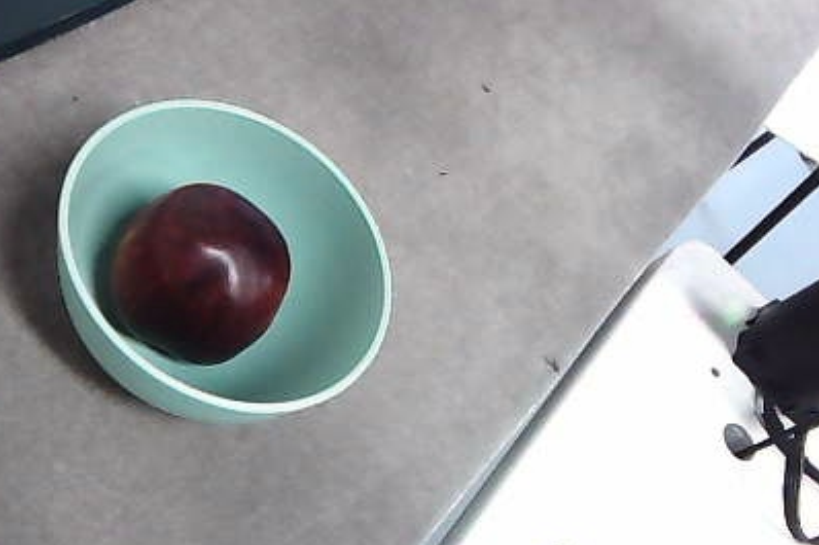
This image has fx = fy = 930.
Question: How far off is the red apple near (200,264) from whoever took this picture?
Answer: About 30.7 centimeters from the camera.

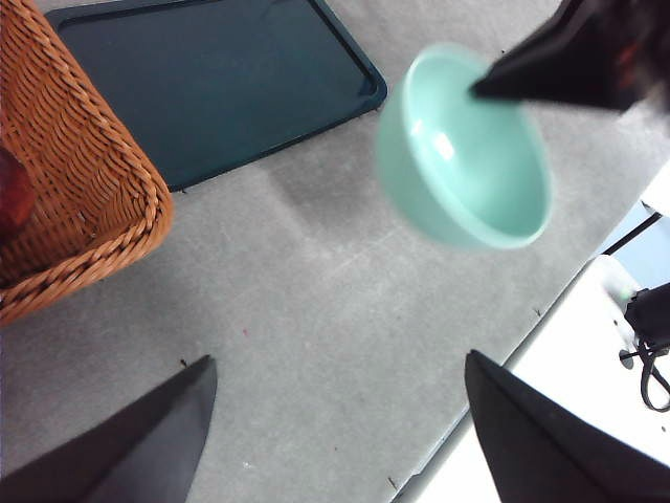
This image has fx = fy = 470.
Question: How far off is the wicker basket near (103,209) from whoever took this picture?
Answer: About 28.6 centimeters from the camera.

